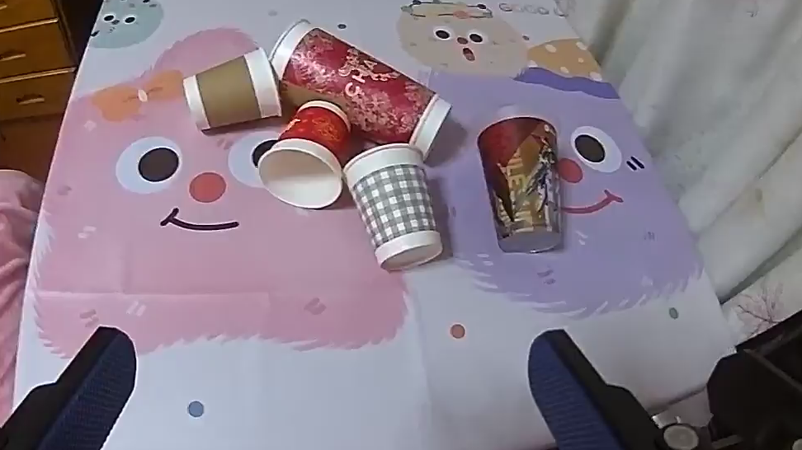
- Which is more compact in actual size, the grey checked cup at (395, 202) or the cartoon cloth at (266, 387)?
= grey checked cup
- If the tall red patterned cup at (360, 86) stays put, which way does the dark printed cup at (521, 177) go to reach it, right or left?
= left
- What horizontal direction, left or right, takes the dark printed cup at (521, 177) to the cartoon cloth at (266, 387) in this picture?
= left
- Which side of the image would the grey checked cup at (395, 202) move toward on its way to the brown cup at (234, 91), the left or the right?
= left
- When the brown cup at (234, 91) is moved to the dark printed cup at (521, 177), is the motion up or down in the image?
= down
